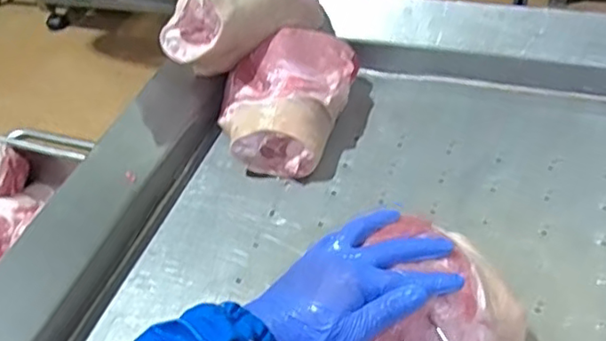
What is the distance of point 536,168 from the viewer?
77.0cm

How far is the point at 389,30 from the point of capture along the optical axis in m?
0.923

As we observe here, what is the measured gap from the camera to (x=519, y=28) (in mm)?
864

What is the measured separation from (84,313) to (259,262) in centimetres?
19.6

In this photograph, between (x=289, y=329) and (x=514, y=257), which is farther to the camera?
(x=514, y=257)

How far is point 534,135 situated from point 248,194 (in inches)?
14.82

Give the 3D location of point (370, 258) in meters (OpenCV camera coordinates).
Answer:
(0.055, 0.072, 0.503)

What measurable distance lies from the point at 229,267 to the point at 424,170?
0.906 feet

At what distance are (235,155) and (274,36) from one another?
0.165 m

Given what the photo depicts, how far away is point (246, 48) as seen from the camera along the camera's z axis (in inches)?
31.73

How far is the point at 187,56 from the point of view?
80.0 centimetres

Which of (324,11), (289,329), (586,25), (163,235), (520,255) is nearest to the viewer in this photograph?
(289,329)

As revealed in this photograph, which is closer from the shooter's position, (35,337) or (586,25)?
(35,337)

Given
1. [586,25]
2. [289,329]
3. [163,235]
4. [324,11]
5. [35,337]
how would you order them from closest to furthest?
[289,329], [35,337], [163,235], [586,25], [324,11]

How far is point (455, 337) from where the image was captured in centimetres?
50.6

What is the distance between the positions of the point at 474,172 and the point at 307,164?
8.23 inches

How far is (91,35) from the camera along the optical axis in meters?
2.756

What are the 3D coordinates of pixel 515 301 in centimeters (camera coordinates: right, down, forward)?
(18.7, 11.5, 54.8)

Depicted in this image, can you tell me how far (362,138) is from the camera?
0.850 metres

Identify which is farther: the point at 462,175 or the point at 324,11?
the point at 324,11

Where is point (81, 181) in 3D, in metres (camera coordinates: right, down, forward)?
(-0.244, 0.012, 0.684)

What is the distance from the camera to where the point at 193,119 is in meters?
0.846

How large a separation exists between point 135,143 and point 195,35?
15.8 cm
